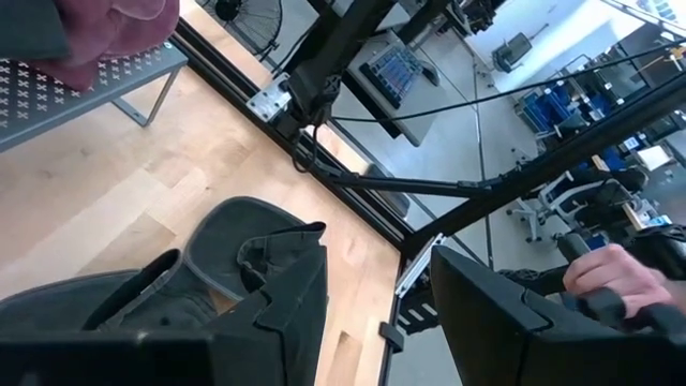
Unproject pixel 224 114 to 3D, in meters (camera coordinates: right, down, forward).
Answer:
(-0.221, -0.151, 0.632)

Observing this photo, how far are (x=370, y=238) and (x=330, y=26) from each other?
56.8 centimetres

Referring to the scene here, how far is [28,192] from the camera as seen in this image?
1.202ft

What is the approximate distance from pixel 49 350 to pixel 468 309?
0.07m

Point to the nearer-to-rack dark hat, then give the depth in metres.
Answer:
(241, 251), 0.484 metres

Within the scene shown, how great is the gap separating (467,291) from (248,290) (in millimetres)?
417

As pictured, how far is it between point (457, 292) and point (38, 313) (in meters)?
0.37

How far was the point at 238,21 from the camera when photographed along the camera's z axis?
1911 millimetres

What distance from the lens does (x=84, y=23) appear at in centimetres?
26.2

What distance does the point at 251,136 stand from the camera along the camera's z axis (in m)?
0.65

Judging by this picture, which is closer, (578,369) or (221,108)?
(578,369)

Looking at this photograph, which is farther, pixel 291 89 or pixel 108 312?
pixel 291 89

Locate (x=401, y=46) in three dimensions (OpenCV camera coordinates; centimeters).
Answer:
(21.6, -58.2, 134.3)

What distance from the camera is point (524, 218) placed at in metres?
4.42

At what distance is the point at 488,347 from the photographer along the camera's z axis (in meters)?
0.07

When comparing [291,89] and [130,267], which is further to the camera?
[291,89]

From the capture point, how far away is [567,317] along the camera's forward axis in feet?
0.20

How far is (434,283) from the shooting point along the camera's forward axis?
10.3 centimetres
